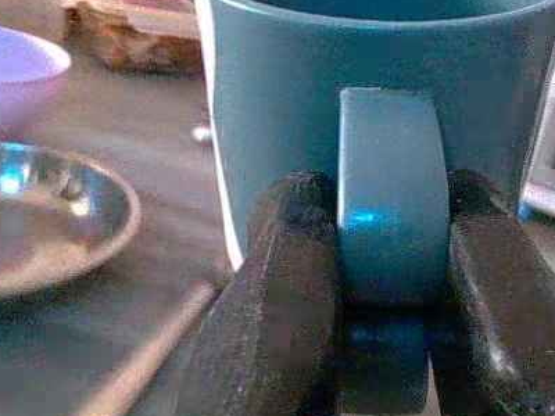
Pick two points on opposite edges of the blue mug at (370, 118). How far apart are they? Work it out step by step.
Real size ≈ 6.8 cm
Endpoints: (211, 118), (539, 118)
Size in pixels = 539 - 211 = 328 px
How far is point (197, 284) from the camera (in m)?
0.276
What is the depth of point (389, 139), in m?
0.081
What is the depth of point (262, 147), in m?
0.107
